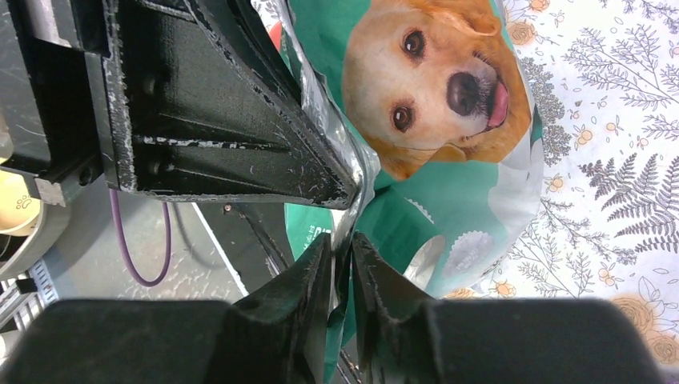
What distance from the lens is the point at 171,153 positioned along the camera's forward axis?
124 millimetres

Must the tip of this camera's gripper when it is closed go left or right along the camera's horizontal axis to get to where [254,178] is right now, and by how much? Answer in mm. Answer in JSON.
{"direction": "left", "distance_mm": 33}

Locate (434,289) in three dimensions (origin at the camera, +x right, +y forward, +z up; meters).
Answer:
(0.059, 0.224, -0.060)

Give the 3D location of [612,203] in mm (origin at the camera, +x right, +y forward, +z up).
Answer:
(289, 367, -8)

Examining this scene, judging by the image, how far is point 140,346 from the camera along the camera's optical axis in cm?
3.1

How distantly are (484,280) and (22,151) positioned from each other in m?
0.412

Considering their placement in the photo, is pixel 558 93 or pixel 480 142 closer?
pixel 480 142

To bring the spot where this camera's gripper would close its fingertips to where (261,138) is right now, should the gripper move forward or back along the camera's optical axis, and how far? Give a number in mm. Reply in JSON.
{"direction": "back", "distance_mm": 27}

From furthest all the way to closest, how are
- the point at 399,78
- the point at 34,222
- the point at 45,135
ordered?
the point at 34,222 → the point at 399,78 → the point at 45,135

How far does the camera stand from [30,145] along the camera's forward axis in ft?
0.314

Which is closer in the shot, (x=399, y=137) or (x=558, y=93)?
(x=399, y=137)

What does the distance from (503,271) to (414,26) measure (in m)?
0.320

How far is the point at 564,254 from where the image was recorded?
0.378 metres

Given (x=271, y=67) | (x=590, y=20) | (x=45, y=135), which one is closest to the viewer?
(x=45, y=135)

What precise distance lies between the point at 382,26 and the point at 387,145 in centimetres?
5.8

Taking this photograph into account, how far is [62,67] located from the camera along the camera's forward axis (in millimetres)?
94

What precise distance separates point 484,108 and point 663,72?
1.073 feet

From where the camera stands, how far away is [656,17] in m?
0.367

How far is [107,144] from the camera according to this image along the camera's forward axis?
0.106 m

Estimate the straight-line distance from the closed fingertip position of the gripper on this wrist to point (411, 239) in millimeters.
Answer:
60

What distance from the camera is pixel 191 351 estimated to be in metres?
0.030

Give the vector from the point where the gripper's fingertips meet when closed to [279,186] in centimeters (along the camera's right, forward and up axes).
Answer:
(-2.3, -1.6, 2.2)

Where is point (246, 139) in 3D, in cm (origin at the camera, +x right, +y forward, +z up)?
(-3.4, 12.2, 2.0)

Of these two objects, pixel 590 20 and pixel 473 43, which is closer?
pixel 473 43

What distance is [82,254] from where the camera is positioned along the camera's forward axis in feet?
1.993

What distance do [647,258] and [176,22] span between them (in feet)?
1.505

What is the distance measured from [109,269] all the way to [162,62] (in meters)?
0.611
